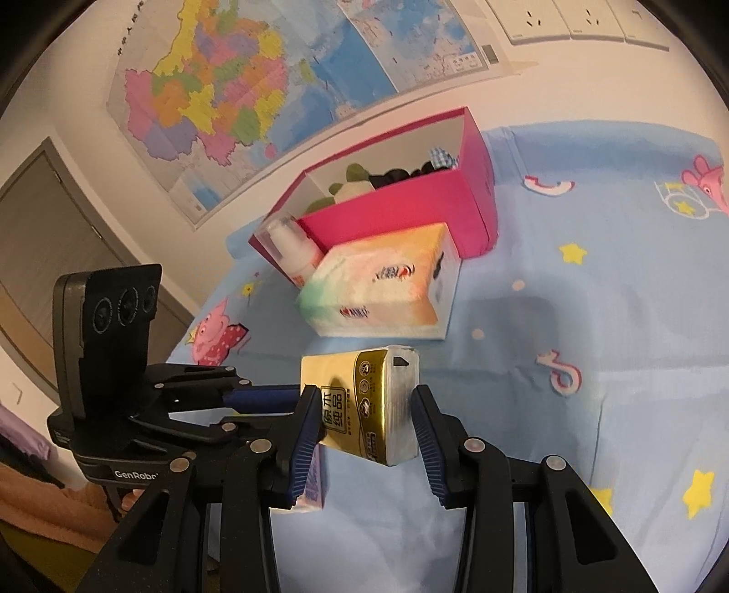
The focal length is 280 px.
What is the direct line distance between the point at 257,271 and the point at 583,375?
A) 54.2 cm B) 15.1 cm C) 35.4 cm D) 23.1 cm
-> A) 54.2 cm
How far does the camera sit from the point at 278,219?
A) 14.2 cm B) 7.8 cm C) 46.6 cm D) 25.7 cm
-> D) 25.7 cm
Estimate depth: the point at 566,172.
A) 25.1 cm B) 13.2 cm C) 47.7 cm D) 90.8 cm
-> A) 25.1 cm
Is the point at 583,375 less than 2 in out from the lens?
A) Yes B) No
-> B) No
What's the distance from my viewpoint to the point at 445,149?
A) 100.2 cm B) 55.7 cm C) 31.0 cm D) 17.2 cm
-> C) 31.0 cm
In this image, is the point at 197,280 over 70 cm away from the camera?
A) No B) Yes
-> B) Yes
